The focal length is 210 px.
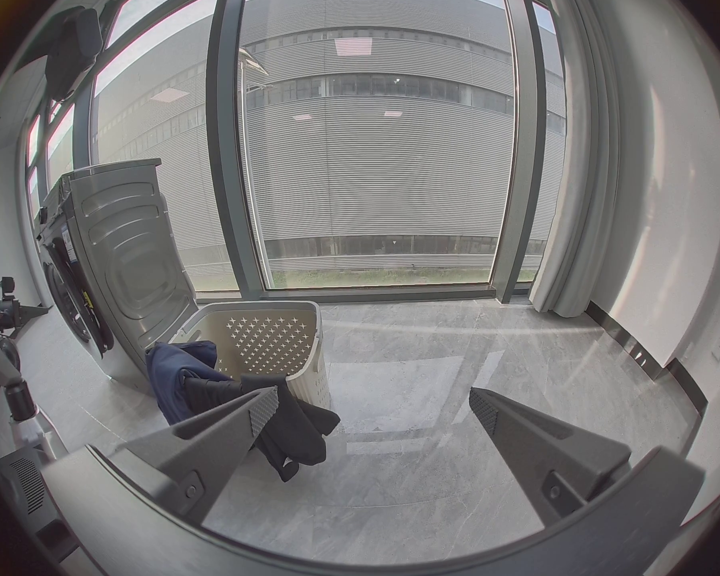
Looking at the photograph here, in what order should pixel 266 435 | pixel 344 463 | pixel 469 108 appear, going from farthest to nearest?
pixel 469 108, pixel 344 463, pixel 266 435

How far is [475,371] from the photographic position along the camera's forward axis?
28.34 inches

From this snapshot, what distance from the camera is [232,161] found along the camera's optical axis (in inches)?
32.08

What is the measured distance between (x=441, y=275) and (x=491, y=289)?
341 millimetres

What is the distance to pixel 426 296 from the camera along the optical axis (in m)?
1.176

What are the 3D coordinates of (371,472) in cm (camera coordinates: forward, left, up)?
(45.0, -2.7, -49.8)

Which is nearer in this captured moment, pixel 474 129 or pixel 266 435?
pixel 266 435

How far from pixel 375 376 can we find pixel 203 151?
1.362 meters

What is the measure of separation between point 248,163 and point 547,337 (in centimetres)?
176.5

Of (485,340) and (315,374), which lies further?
(485,340)

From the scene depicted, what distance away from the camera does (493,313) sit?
1.034 m

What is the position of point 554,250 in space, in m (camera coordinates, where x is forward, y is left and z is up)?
(0.824, -1.016, 0.194)

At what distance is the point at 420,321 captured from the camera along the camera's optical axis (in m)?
1.014

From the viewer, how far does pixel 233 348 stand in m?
0.618

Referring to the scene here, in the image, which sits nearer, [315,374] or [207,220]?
[315,374]

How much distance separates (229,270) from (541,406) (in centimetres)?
167.2

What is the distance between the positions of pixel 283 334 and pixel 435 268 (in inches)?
36.65

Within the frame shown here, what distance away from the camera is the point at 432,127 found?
81.2cm

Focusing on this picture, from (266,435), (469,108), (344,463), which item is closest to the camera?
(266,435)

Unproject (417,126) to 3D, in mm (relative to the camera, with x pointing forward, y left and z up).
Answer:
(813, -269, 768)

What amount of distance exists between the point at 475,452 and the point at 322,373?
50.6cm

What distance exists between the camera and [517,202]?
89.2 cm

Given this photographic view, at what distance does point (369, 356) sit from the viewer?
0.835 metres
